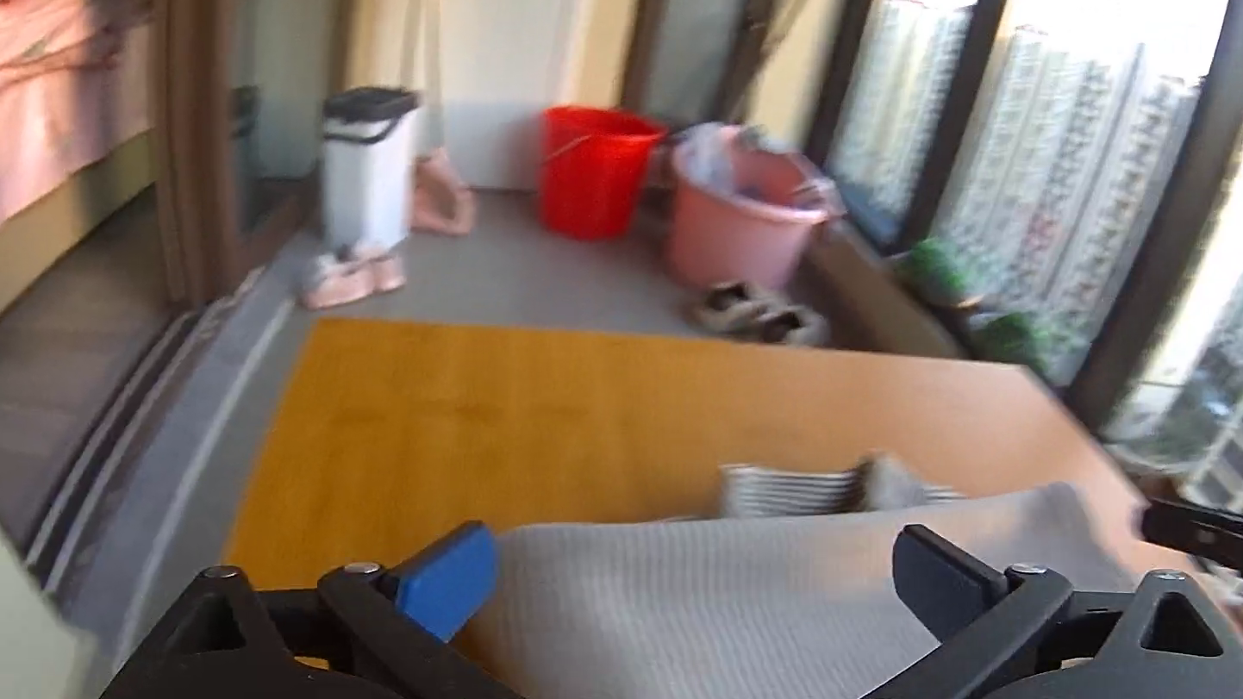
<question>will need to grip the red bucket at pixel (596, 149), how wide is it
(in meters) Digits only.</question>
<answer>0.27</answer>
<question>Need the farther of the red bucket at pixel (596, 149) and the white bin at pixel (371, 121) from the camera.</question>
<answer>red bucket</answer>
